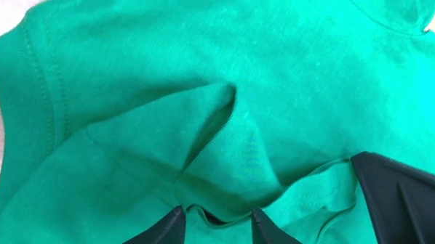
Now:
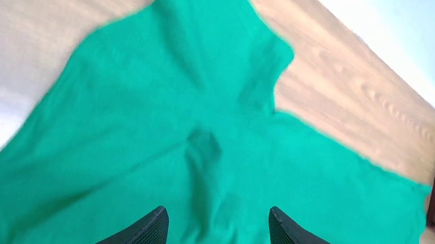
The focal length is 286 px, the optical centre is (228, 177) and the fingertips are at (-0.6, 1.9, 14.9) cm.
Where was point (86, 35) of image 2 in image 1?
out of view
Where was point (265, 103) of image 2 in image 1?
[421, 14]
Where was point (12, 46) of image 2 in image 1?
out of view
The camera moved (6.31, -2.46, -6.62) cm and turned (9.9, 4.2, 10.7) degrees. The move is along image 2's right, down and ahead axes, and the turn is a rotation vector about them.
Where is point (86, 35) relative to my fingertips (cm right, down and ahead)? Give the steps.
In image 1: out of view, so can't triangulate
Depth by eye ~ 22.7 cm
Right of the camera ~ -11.5 cm
Down from the camera ~ -11.5 cm
Offset = (right, down, depth) - fingertips = (-11.5, -11.5, 22.7) - (-0.6, 1.9, 14.9) = (-10.9, -13.4, 7.8) cm
If I closed now, would that point be between the fingertips? no
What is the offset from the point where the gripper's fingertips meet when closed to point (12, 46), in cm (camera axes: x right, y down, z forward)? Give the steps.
In image 1: out of view, so can't triangulate
Depth by eye ~ 20.3 cm
Right of the camera ~ -15.6 cm
Down from the camera ~ -9.4 cm
Offset = (right, down, depth) - fingertips = (-15.6, -9.4, 20.3) - (-0.6, 1.9, 14.9) = (-15.0, -11.3, 5.4) cm
If I closed now, would that point be between the fingertips? no
